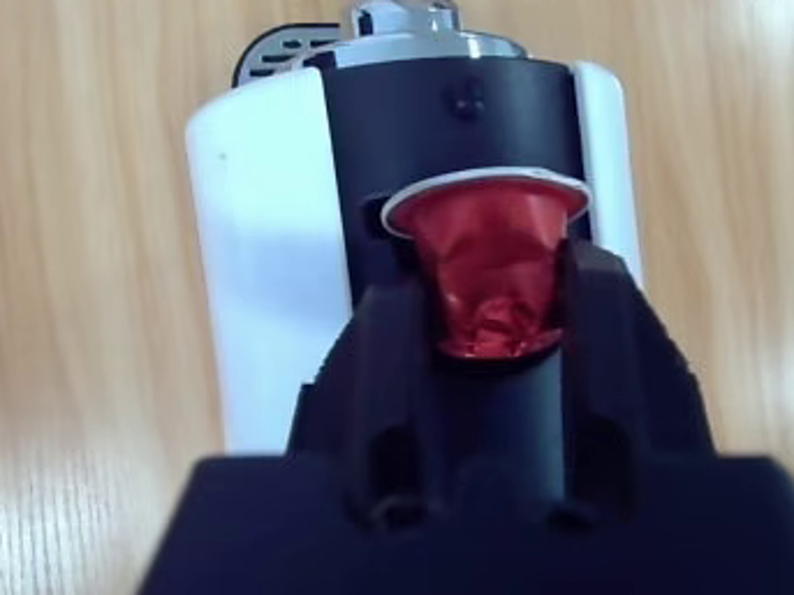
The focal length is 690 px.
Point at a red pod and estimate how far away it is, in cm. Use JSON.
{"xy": [489, 228], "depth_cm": 11.7}
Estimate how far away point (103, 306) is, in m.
0.303
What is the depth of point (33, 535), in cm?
29.6
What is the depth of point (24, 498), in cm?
29.4
